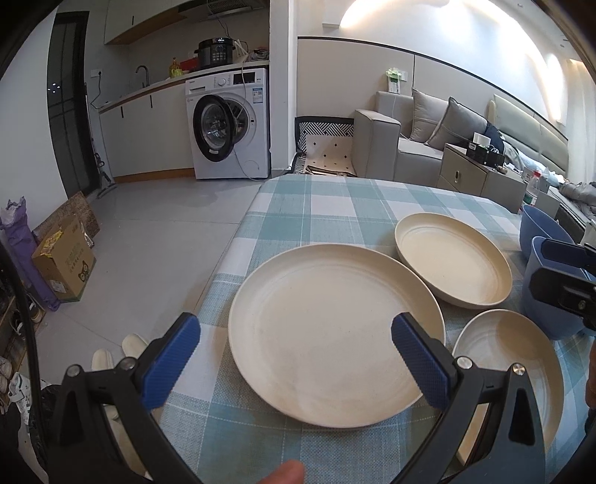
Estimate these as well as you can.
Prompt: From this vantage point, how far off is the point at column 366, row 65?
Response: 4.7 feet

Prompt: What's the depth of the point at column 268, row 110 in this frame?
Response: 4.5 feet

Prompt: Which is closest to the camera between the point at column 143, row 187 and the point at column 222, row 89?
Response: The point at column 222, row 89

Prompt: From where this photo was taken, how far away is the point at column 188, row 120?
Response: 4.5 feet

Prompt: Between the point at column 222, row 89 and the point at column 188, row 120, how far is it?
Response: 1.2 feet

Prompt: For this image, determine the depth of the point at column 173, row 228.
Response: 3.9 feet

